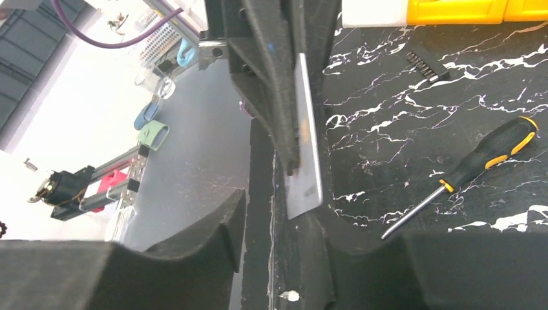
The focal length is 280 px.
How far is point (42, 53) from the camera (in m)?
2.086
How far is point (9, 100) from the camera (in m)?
1.833
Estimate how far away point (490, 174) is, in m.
0.295
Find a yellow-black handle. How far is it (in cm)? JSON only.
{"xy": [510, 137], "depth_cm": 27.5}
